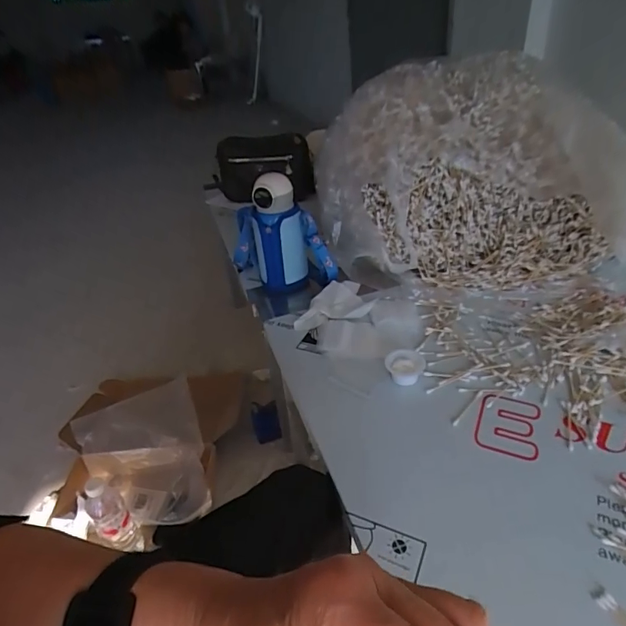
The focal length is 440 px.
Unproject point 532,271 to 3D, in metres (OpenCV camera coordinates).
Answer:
(0.383, -0.072, 0.773)

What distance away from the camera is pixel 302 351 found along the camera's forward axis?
2.266ft

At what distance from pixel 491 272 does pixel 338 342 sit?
0.32 metres

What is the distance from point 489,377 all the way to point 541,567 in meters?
0.24

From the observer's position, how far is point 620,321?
0.63m

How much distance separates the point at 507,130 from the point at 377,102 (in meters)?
0.23

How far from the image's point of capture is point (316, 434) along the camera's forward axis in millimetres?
580

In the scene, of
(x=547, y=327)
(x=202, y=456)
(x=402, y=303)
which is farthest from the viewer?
(x=202, y=456)

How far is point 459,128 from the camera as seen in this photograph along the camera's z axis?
768 mm

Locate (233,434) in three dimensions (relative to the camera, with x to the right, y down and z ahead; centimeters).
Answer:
(-20.7, 31.5, 115.1)

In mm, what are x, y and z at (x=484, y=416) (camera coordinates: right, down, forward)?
(213, 129, 551)

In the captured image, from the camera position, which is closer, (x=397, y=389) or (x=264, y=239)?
(x=397, y=389)

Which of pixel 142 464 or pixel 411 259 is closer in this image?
pixel 411 259

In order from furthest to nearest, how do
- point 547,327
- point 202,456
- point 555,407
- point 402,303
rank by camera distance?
1. point 202,456
2. point 402,303
3. point 547,327
4. point 555,407

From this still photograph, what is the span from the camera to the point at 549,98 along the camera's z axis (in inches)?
29.32

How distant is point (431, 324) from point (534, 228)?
0.969ft

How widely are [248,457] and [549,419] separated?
773mm

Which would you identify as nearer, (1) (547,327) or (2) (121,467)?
(1) (547,327)

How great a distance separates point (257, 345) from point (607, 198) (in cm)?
91.9

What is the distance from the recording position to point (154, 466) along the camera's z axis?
1.04 m

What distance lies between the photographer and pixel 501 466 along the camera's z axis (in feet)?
1.63

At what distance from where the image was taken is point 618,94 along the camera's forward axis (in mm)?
1041

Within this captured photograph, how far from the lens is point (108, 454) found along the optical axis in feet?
3.37
